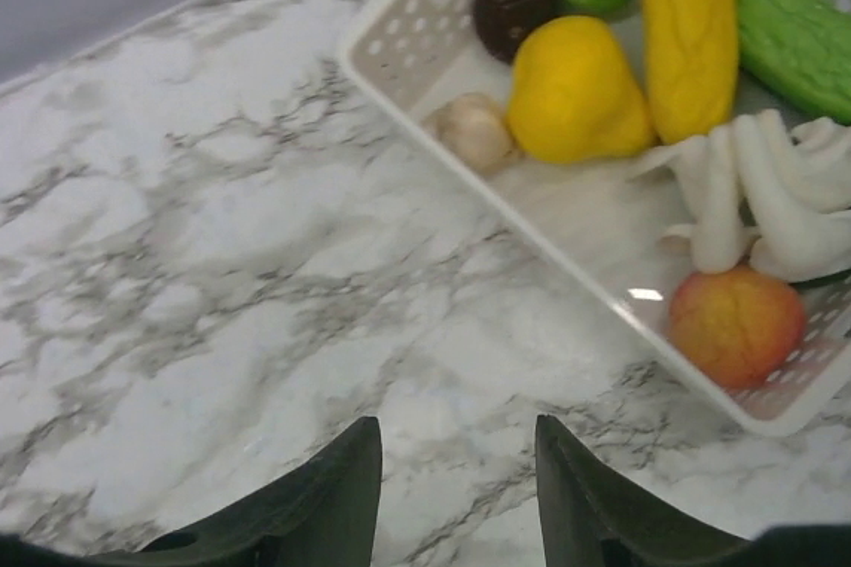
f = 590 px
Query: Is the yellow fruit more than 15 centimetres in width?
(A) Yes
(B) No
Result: B
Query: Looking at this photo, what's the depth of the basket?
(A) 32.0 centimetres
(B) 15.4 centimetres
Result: A
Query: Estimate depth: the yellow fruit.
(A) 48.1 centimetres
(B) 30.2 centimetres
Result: B
